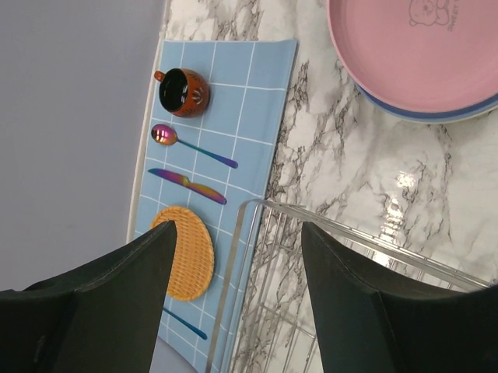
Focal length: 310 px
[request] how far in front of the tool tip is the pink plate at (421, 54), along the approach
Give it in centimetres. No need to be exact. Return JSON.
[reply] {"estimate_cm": 21}
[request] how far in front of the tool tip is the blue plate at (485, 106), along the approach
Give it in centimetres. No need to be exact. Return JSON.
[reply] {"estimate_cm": 16}
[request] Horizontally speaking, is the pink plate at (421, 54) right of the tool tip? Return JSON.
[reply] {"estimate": true}
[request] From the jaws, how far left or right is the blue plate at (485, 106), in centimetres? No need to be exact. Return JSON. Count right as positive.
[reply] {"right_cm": 22}
